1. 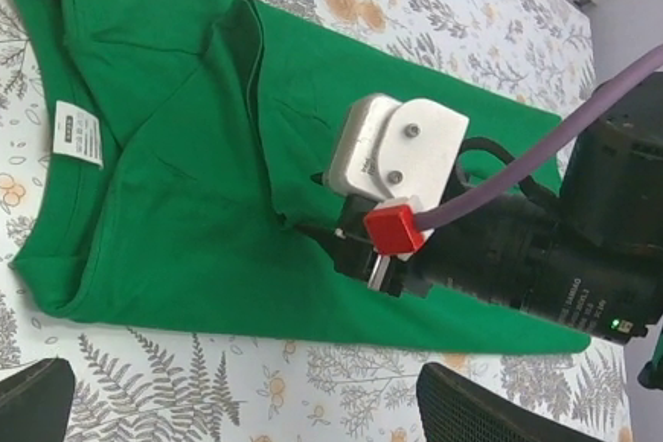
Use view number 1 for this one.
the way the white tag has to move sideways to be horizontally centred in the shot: right.
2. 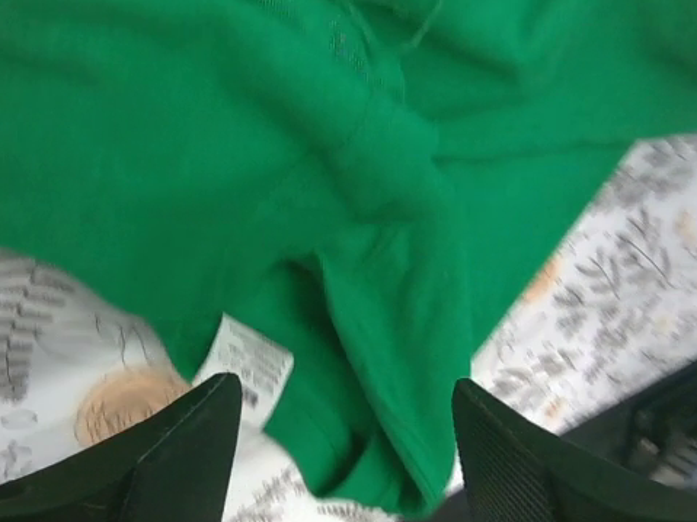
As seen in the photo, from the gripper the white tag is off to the left.
